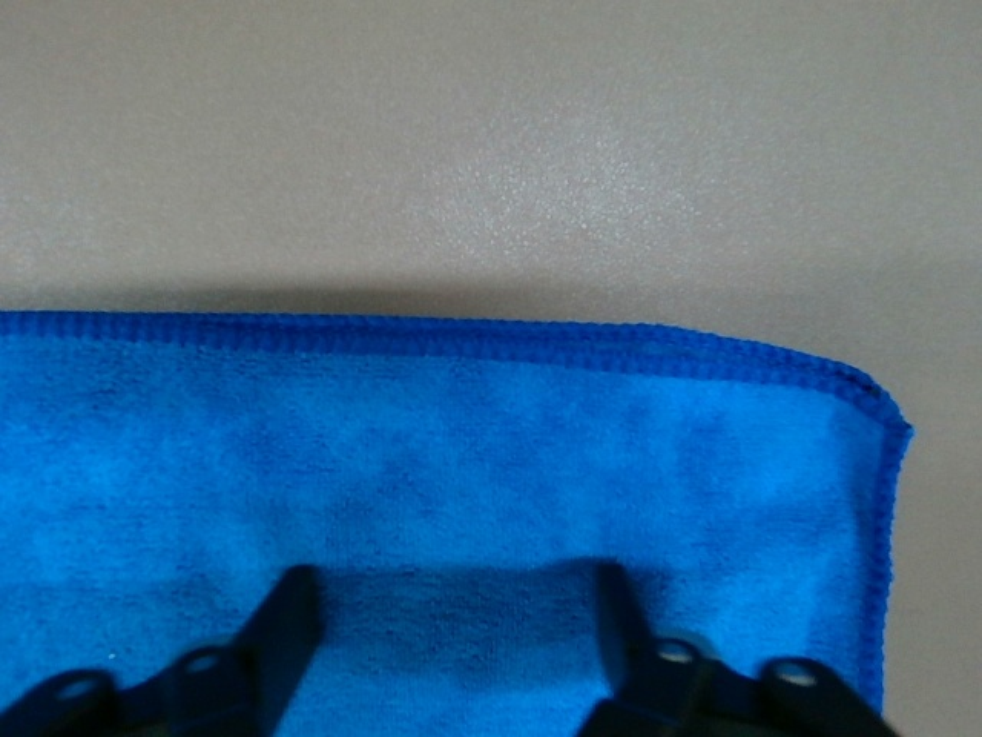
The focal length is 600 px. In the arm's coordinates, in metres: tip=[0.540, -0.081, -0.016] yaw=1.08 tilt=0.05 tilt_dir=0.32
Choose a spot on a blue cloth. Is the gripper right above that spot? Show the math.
Blue cloth: pixel (454, 467)
Spot straight below the gripper: (455, 587)
Offset right in the picture ~ 0.001 m
Offset up in the picture ~ 0.041 m
Picture right, in the arm's axes = (cos(yaw), sin(yaw)) = (cos(1.08), sin(1.08)) = (0.471, 0.882)
Picture up, in the arm's axes = (-sin(yaw), cos(yaw)) = (-0.882, 0.471)
Move = offset right * picture right + offset up * picture up = 0.001 * (0.471, 0.882) + 0.041 * (-0.882, 0.471) = (-0.036, 0.020) m
New position = tip + move = (0.540, -0.081) + (-0.036, 0.020) = (0.504, -0.061) m
Distance to move = sqrt((-0.036)**2 + 0.020**2) = 0.041 m
Lined up (within 0.02 m)? 0.041 >= 0.02, so no
